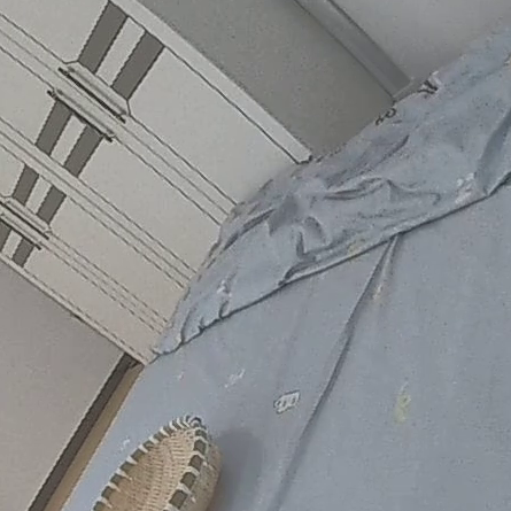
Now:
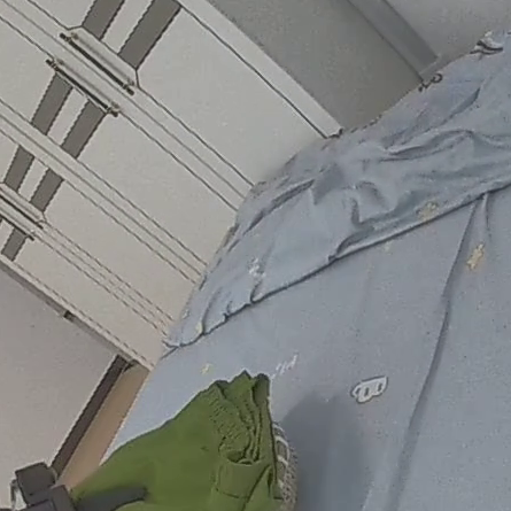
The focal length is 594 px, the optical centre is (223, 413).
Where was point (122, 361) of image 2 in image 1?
[128, 358]
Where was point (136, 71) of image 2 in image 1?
[127, 102]
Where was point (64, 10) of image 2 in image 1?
[61, 47]
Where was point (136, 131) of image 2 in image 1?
[129, 154]
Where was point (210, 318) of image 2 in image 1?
[188, 330]
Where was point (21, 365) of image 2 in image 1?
[32, 362]
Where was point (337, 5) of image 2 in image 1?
[314, 35]
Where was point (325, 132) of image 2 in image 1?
[297, 159]
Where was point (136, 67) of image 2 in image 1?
[127, 98]
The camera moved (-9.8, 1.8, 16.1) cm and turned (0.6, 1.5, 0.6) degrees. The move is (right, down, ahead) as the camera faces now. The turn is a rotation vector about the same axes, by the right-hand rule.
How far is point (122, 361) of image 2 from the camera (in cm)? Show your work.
Same point in image 1: (128, 358)
Lens distortion: small
Corrected for the turn = (128, 358) rotated by (-0.6, -1.5, -0.6) degrees = (112, 365)
Shift in x = 112 - 122 = -10 px
Pixels from centre = 112 - 223 = -111 px
Depth = (focal length * move right - pixels from centre * move ahead) / shift = (594 * (-9.8) - (-111) * 16.1) / (-10) = (-5821.2 - (-1787.1)) / (-10) = -4034.1 / (-10) = 403.4 cm
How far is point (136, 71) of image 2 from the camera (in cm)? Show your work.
Same point in image 1: (127, 102)
Lens distortion: too large to triangulate
Depth by eye ≈ 139.3 cm
